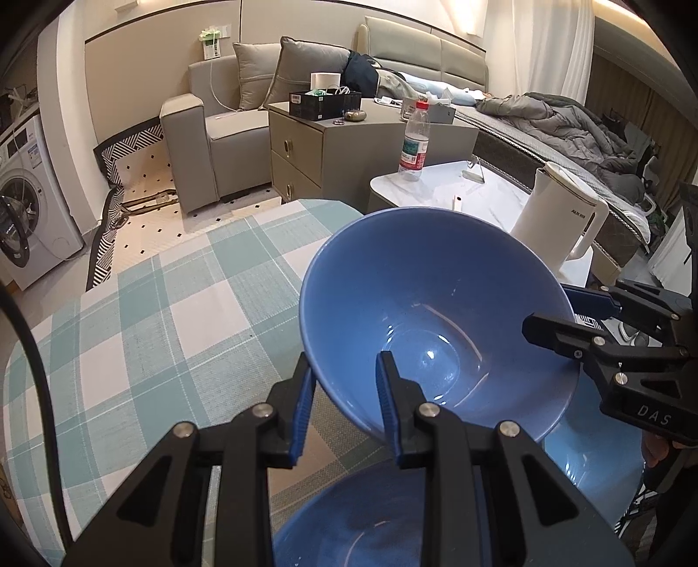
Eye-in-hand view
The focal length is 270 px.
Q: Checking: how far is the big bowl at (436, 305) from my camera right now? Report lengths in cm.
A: 20.5 cm
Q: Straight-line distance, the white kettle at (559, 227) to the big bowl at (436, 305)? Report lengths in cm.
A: 39.4 cm
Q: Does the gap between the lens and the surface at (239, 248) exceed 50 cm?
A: nope
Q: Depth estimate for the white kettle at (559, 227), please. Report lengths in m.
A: 0.378 m
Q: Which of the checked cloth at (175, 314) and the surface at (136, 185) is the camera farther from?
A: the surface at (136, 185)
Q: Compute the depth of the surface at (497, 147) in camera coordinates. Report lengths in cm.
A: 111.6 cm
